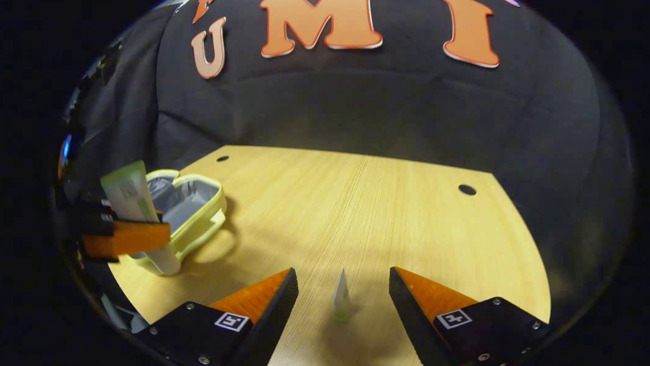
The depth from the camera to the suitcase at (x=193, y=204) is 451 millimeters.
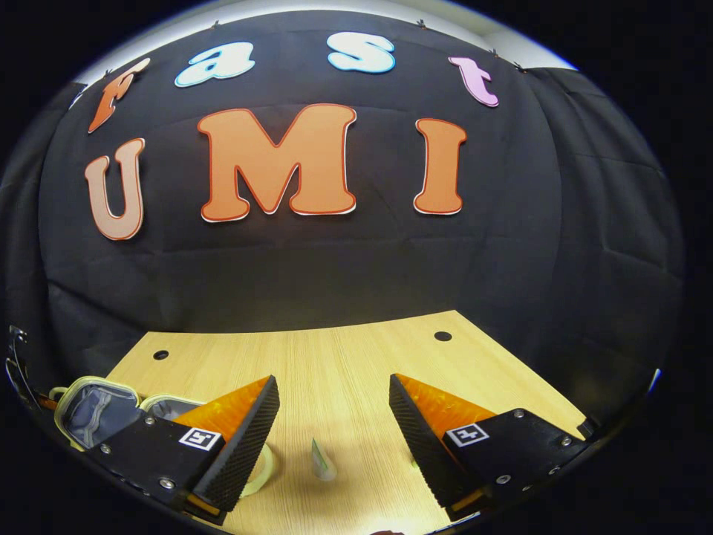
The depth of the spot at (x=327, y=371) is 527 millimeters.
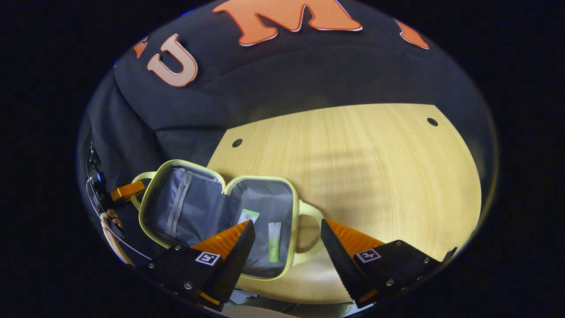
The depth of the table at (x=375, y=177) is 333 millimeters.
